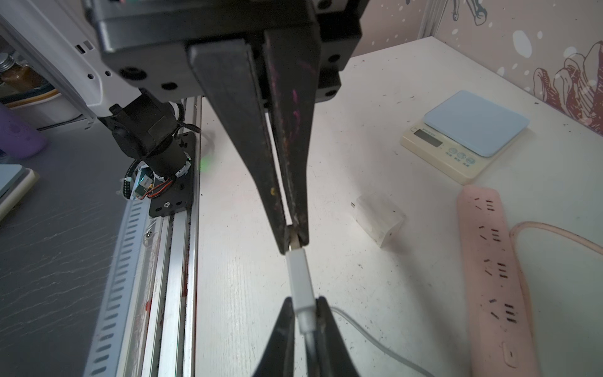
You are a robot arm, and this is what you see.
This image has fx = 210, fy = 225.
Would the pink power strip need to move right to be level horizontally with the gripper, the gripper staying put? Reply YES or NO.
NO
Depth from the camera, the scale near [463, 134] as reference: is the pink power strip farther or closer?
Closer
In the camera's frame, what displacement brings the pink power strip near [503, 355] to where the white charger cube near [380, 216] is? Give left/right, up/down and forward/back.
Left 9.3 centimeters / up 11.5 centimeters / forward 6.8 centimeters
Tell me if the fingertips are on the left or right side of the scale near [463, 134] as seen in the image.
Left
On the screen, to get to the scale near [463, 134], which vertical direction does the white charger cube near [380, 216] need to take?
Up
